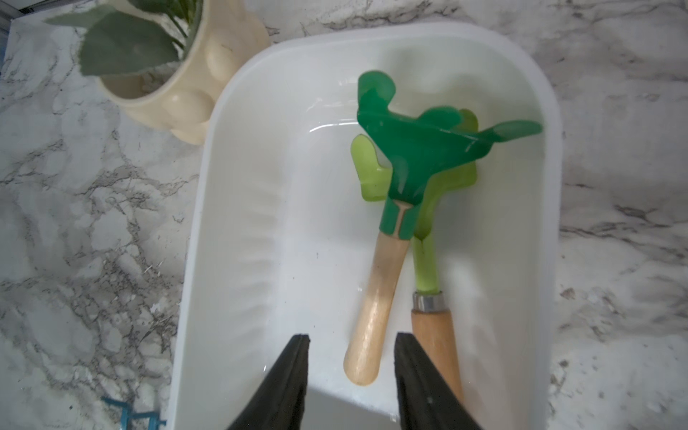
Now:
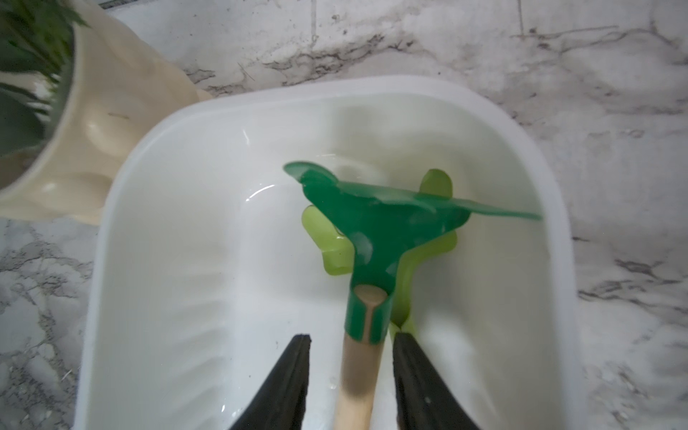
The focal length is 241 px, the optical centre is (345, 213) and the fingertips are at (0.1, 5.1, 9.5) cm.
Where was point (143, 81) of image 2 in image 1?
[240, 24]
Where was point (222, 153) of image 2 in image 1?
[292, 88]
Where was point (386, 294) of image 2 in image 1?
[414, 205]
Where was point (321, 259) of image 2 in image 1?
[360, 190]
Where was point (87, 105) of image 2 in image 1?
[210, 36]
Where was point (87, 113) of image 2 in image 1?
[209, 43]
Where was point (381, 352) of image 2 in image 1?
[404, 251]
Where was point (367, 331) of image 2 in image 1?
[398, 228]
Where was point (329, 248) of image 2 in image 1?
[368, 179]
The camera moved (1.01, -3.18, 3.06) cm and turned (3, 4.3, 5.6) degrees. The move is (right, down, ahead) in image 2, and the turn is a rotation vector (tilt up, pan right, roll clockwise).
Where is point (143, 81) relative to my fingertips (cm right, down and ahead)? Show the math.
In image 1: (240, 24)
Lens distortion: small
With the camera's turn undone = (240, 24) rotated by (-3, -4.3, -5.6) degrees = (205, 49)
Disparity in x = 205 - 143 = 62 px
Pixels from centre = 205 - 345 = -140 px
Depth = (focal length * move right - pixels from centre * move ahead) / disparity = (241 * 1.01 - (-140) * 3.06) / 62 = (243.41 - (-428.4)) / 62 = 671.81 / 62 = 10.8 cm
Right of the camera ~ -9.1 cm
Down from the camera ~ -5.5 cm
Offset = (right, down, depth) - fingertips = (-9.1, -5.5, 10.8) - (0.1, 5.1, 9.5) = (-9.2, -10.6, 1.3) cm
Between the fingers? no
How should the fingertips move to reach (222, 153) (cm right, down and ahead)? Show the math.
In image 1: (292, 88)
Lens distortion: small, but non-square pixels can throw off triangulation
Estimated depth ~ 11.4 cm
Right of the camera ~ -5.8 cm
Down from the camera ~ -2.6 cm
Offset = (right, down, depth) - fingertips = (-5.8, -2.6, 11.4) - (0.1, 5.1, 9.5) = (-5.9, -7.7, 1.9) cm
Between the fingers? no
